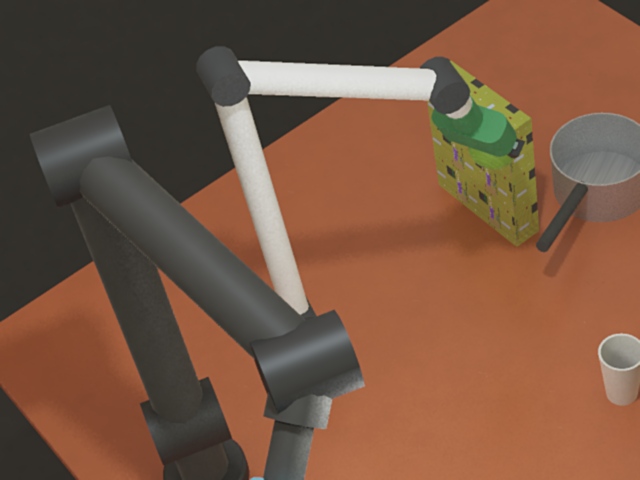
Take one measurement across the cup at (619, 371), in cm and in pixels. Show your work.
Actual size ≈ 11.2 cm
Edges: (619, 334), (619, 404)
Size in pixels = 404 - 334 = 70 px
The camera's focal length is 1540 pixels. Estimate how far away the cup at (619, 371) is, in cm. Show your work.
Distance = focal length × actual size / size in pixels = 1540 × 11.2 / 70 = 246.4 cm
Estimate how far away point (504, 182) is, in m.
2.503
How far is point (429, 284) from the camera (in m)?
2.580
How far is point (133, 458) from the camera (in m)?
2.441
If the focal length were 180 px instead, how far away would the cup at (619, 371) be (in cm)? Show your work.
Distance = focal length × actual size / size in pixels = 180 × 11.2 / 70 = 28.8 cm
